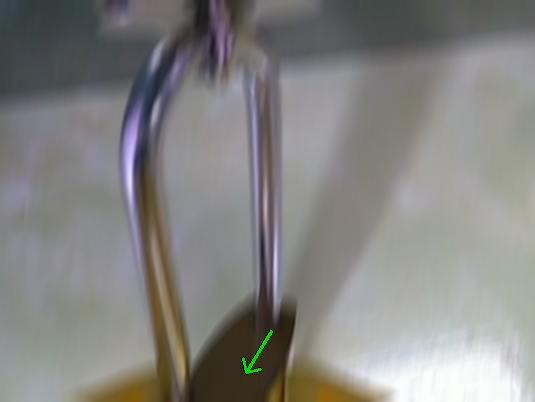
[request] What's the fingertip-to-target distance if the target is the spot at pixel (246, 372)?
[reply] 0.007 meters.
